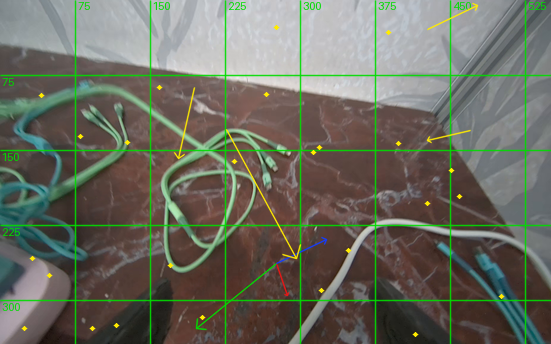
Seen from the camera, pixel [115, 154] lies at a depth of 0.251 m.
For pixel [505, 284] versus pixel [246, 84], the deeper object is pixel [246, 84].
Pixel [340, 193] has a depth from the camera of 0.264 m.
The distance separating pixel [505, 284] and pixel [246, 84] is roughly 0.438 m.
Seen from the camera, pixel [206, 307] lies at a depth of 0.170 m.
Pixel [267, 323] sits 0.169 m from the camera.
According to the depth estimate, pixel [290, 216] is 0.234 m from the camera.
